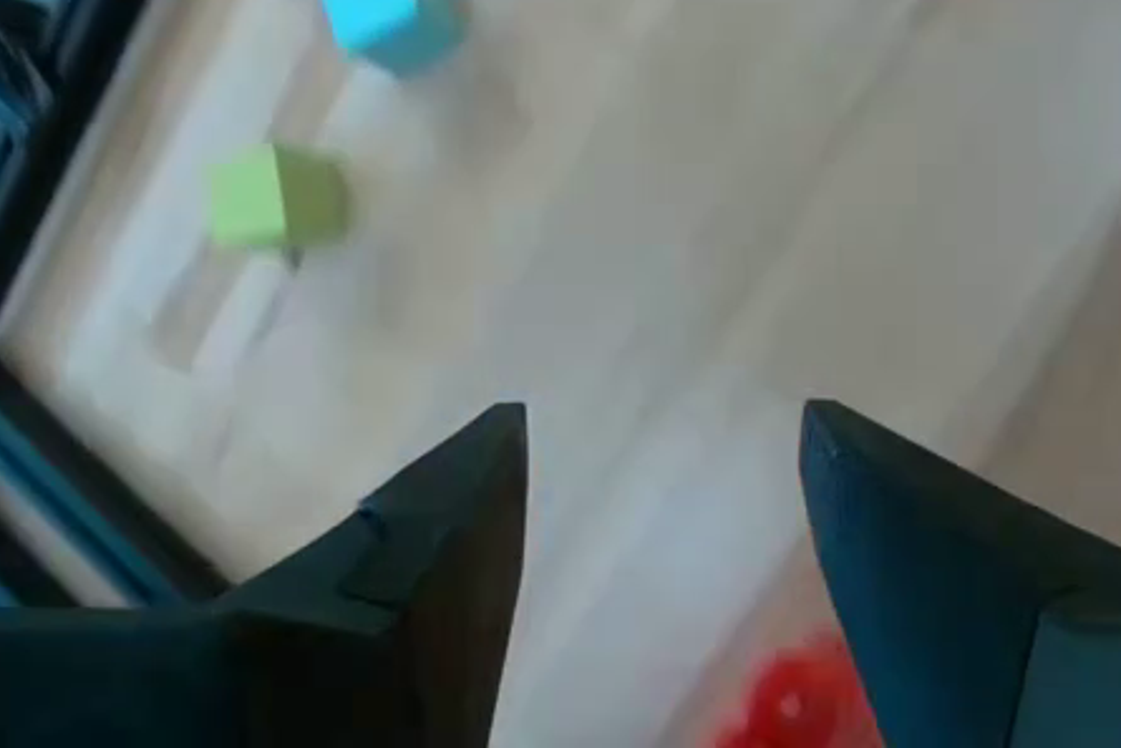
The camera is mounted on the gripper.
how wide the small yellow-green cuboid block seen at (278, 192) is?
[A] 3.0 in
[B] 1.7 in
B
